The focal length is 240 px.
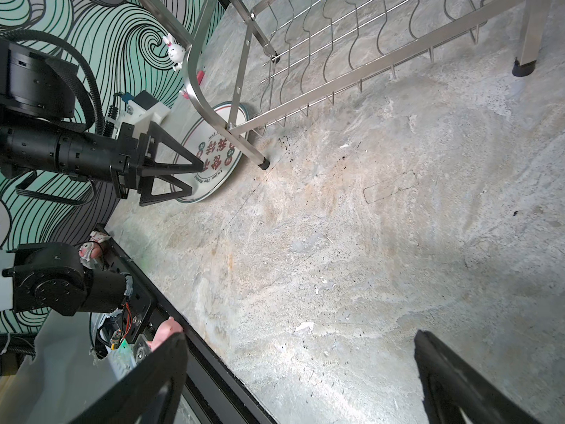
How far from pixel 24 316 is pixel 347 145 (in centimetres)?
82.6

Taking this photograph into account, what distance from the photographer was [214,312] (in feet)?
1.067

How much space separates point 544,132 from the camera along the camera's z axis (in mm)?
183

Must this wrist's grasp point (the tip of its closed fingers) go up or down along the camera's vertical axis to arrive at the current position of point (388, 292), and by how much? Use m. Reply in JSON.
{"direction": "down", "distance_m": 0.020}

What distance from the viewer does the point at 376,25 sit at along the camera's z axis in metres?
0.342

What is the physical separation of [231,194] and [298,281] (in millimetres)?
188

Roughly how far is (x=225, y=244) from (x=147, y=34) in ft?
2.070

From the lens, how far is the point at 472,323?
171 mm

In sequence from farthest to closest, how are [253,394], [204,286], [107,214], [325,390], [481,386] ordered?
1. [107,214]
2. [204,286]
3. [253,394]
4. [325,390]
5. [481,386]

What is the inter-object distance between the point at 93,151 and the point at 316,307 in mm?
321

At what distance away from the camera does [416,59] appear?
281mm

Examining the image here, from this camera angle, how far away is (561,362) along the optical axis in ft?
0.459

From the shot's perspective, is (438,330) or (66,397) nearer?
(438,330)

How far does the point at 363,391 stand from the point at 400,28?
407mm

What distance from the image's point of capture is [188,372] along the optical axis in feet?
1.023

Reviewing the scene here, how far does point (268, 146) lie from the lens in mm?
383

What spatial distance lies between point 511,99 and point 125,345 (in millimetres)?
582

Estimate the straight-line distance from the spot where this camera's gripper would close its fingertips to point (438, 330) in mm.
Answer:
152

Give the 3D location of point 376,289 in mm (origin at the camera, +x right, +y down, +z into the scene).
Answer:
(89, 68, 219)

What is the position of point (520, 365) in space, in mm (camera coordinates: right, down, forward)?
(161, 97, 150)

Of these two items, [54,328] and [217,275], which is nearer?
[217,275]

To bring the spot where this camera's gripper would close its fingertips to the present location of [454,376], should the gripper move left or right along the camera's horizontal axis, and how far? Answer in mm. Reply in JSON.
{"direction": "right", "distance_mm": 45}

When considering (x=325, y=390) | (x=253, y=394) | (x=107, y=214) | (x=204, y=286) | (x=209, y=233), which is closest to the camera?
(x=325, y=390)

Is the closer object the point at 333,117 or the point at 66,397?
the point at 333,117

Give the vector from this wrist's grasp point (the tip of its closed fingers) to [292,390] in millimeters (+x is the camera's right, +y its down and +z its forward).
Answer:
(5, 112, 137)

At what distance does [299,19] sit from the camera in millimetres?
470

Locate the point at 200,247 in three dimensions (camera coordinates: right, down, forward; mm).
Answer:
(-127, 53, 390)
